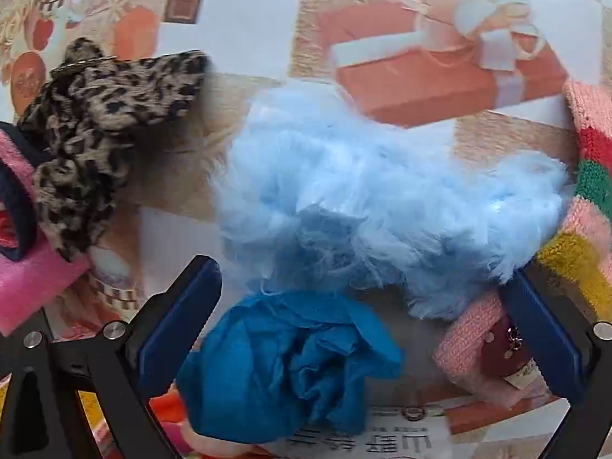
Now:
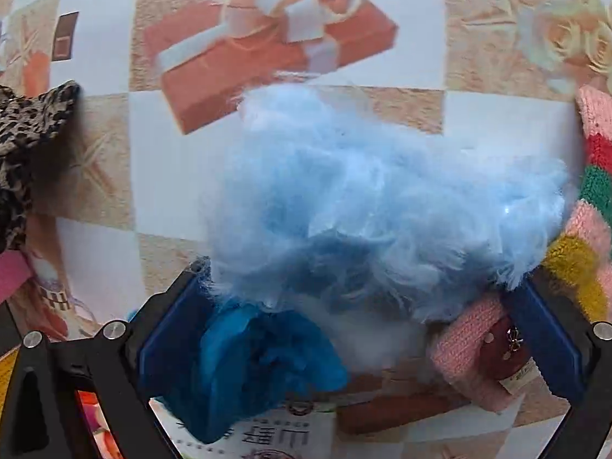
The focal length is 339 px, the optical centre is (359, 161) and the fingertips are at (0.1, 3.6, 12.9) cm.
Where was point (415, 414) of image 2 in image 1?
[492, 418]
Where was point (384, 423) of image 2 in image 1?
[469, 425]
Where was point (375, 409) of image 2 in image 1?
[469, 413]
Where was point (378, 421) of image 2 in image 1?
[466, 423]
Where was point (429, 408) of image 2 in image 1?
[502, 412]
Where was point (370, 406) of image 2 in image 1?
[467, 410]
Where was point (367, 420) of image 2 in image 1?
[458, 423]
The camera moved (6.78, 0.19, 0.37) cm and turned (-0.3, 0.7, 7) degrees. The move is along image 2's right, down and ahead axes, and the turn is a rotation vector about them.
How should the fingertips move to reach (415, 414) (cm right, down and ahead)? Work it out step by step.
Same point in image 1: (492, 418)
Lens distortion: too large to triangulate
Depth by eye ≈ 14.0 cm
Right of the camera ≈ 2.9 cm
Down from the camera ≈ 13.4 cm
Offset = (right, down, depth) - fingertips = (2.9, 13.4, 14.0) - (0.1, 3.6, 12.9) = (2.8, 9.8, 1.1) cm
If I closed now, would that point be between the fingertips? no
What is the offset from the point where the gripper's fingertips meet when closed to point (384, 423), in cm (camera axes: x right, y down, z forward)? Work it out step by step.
Same point in image 1: (469, 425)
Lens distortion: too large to triangulate
Depth by eye ≈ 14.1 cm
Right of the camera ≈ 1.4 cm
Down from the camera ≈ 14.0 cm
Offset = (right, down, depth) - fingertips = (1.4, 14.0, 14.1) - (0.1, 3.6, 12.9) = (1.3, 10.4, 1.2) cm
If I closed now, would that point be between the fingertips? no
